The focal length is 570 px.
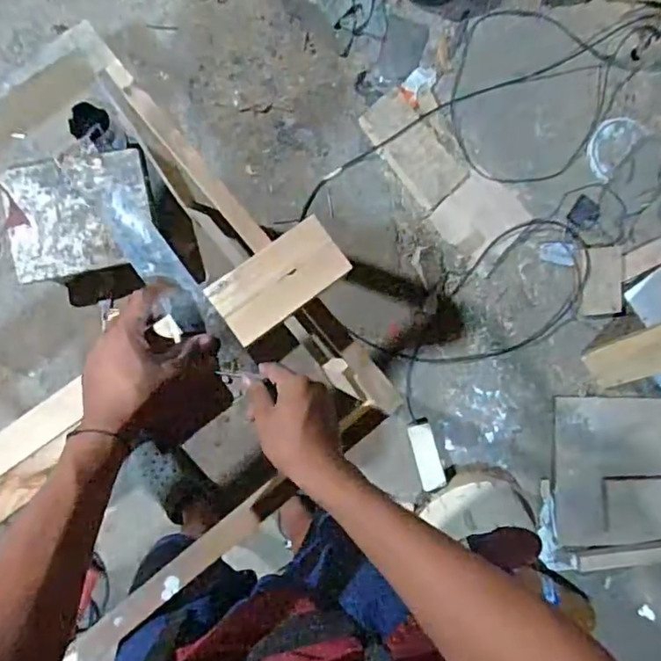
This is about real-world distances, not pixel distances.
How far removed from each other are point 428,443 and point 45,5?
144.7 centimetres

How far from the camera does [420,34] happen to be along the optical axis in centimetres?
153.8

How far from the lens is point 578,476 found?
1.447 meters

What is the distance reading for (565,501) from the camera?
4.727ft

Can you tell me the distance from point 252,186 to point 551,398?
3.103 ft

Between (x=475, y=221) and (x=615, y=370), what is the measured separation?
20.48 inches

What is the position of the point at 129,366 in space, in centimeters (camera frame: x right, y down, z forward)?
(-17.4, 3.1, 48.9)

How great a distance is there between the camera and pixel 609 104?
158.7cm

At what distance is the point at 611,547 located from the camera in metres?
1.438

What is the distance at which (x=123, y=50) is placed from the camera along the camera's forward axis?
1410mm

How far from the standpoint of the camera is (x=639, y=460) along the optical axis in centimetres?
148.4

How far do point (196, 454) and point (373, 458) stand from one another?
43.7 cm

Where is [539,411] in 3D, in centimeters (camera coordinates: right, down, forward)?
(53.8, 20.9, 145.5)

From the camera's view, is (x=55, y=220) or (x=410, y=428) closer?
(x=55, y=220)

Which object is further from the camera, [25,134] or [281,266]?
[25,134]

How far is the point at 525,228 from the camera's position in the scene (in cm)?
151.5

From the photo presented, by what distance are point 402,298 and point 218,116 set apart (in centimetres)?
66.5

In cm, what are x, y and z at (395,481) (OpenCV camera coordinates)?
(16.3, 37.5, 140.6)

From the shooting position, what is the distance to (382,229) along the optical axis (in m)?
1.434

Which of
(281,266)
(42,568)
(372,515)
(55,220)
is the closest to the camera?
(42,568)

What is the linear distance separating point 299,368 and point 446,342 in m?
0.416

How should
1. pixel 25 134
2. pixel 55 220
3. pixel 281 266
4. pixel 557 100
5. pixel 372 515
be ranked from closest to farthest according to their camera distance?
pixel 372 515
pixel 281 266
pixel 55 220
pixel 25 134
pixel 557 100
